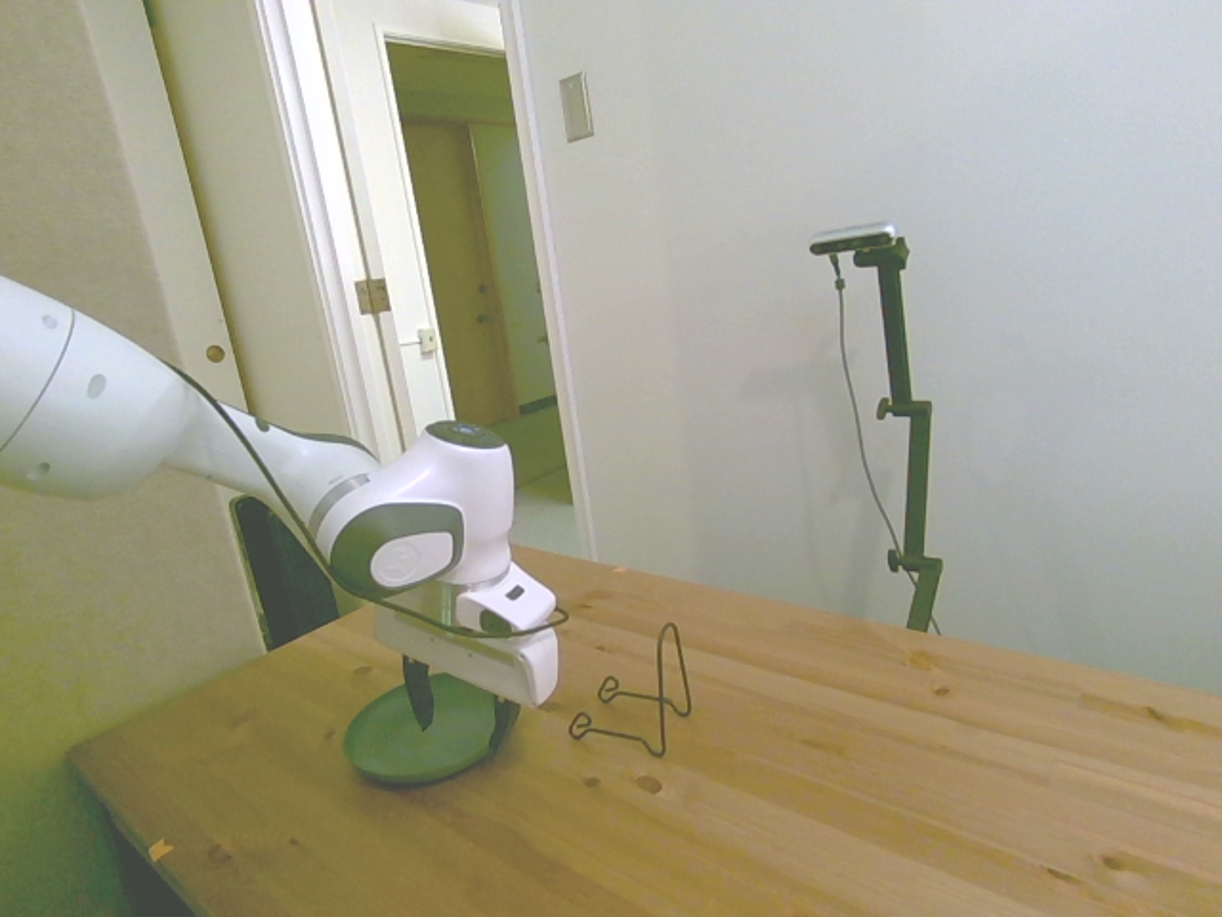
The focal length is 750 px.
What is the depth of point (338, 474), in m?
0.621
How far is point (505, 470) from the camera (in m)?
0.645
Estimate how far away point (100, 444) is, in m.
0.425
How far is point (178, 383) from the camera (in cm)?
47.5
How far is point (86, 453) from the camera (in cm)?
42.2
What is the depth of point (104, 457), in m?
0.429
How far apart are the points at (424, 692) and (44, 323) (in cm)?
49.4
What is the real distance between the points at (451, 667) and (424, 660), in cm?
3.3
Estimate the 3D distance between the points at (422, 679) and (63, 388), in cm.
45.5
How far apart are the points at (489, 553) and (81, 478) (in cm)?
31.3
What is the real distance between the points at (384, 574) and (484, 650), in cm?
16.1
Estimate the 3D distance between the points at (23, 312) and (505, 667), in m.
0.457
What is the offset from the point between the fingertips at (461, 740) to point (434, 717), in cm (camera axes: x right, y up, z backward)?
-3.2, 1.8, -1.7
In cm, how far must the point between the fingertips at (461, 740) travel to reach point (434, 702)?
4.9
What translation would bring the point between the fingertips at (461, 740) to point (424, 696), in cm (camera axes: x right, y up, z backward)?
-3.5, 5.0, 1.2
